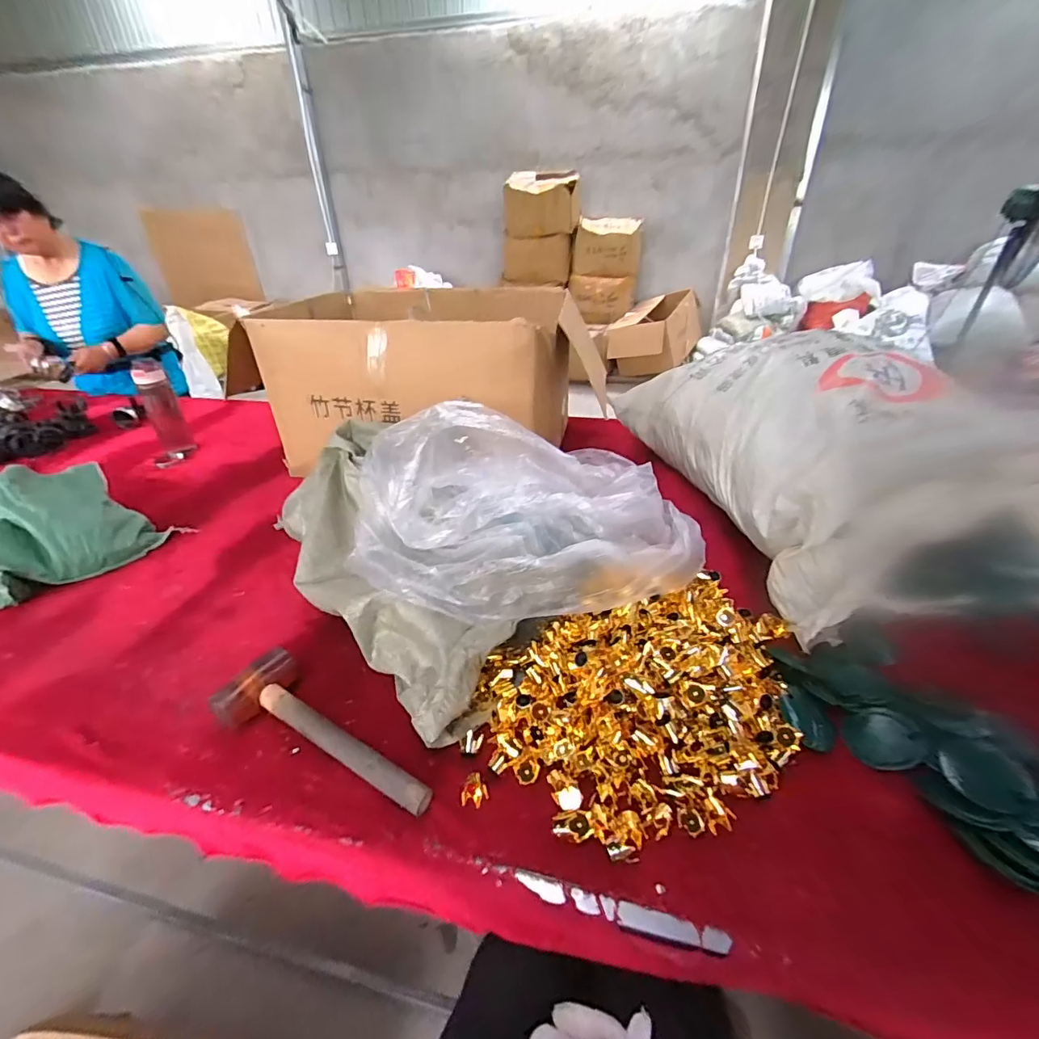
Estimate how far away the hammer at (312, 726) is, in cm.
57.2
